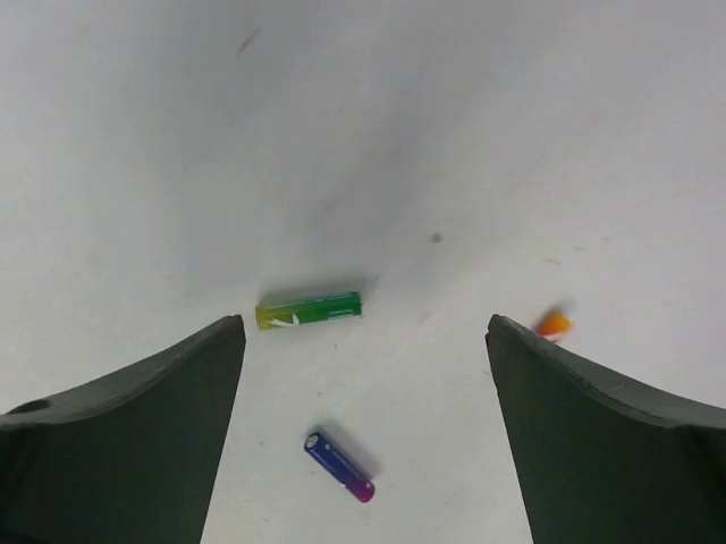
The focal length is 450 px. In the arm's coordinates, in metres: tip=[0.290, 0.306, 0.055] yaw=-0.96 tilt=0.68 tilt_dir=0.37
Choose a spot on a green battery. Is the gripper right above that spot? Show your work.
Green battery: at (331, 306)
Going straight down, the gripper lands at: (348, 295)
Error right in the picture ≈ -0.008 m
Error up in the picture ≈ -0.004 m
Picture right, in the arm's axes = (cos(yaw), sin(yaw)) = (cos(-0.96), sin(-0.96)) = (0.574, -0.819)
Picture up, in the arm's axes = (-sin(yaw), cos(yaw)) = (0.819, 0.574)
Move = error right · picture right + error up · picture up = -0.008 · (0.574, -0.819) + (-0.004) · (0.819, 0.574) = (-0.008, 0.004) m
Goal = tip + move = (0.290, 0.306) + (-0.008, 0.004) = (0.282, 0.310) m
Length of the move = √((-0.008)² + 0.004²) = 0.009 m
Lined up (within 0.02 m)? 0.009 < 0.02, so yes
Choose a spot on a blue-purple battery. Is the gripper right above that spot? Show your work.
Blue-purple battery: at (319, 447)
Going straight down, the gripper lands at: (348, 295)
Error right in the picture ≈ -0.015 m
Error up in the picture ≈ -0.072 m
Picture right, in the arm's axes = (cos(yaw), sin(yaw)) = (cos(-0.96), sin(-0.96)) = (0.574, -0.819)
Picture up, in the arm's axes = (-sin(yaw), cos(yaw)) = (0.819, 0.574)
Move = error right · picture right + error up · picture up = -0.015 · (0.574, -0.819) + (-0.072) · (0.819, 0.574) = (-0.068, -0.029) m
Goal = tip + move = (0.290, 0.306) + (-0.068, -0.029) = (0.222, 0.277) m
Length of the move = √((-0.068)² + (-0.029)²) = 0.074 m
Lined up (within 0.02 m)? 0.074 ≥ 0.02, so no
